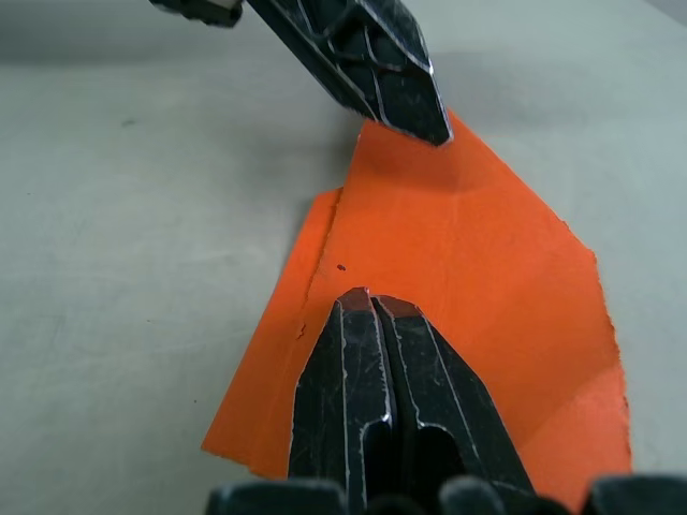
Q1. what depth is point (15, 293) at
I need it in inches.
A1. 4.2 in

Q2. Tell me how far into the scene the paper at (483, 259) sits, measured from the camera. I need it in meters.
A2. 0.117 m

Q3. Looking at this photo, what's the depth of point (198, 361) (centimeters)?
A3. 10.1 cm

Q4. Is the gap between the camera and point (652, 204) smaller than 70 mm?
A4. No

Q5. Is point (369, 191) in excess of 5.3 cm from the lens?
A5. Yes

